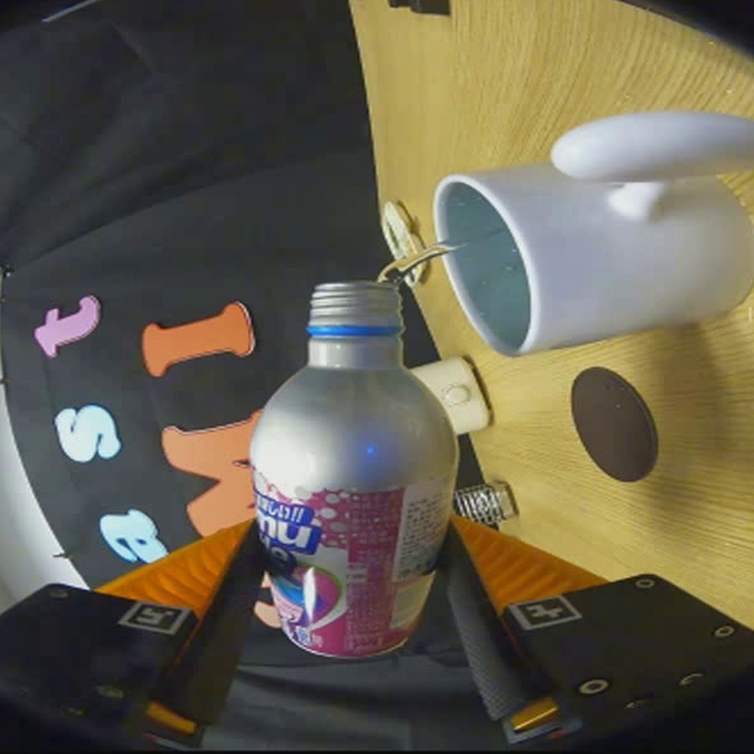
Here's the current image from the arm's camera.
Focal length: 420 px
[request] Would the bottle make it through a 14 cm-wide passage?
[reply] yes
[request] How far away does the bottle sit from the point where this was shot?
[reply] 10.2 cm
